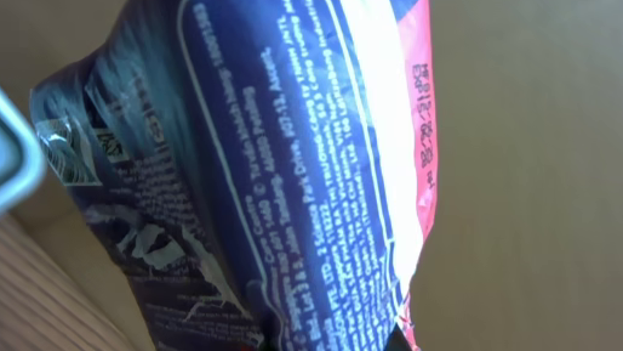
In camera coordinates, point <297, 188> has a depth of 56mm.
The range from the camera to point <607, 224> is 319mm.
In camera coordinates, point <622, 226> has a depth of 320mm.
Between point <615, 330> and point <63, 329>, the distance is 486mm.
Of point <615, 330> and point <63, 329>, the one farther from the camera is point <615, 330>.
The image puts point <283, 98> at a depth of 54mm.
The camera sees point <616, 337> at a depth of 384mm.
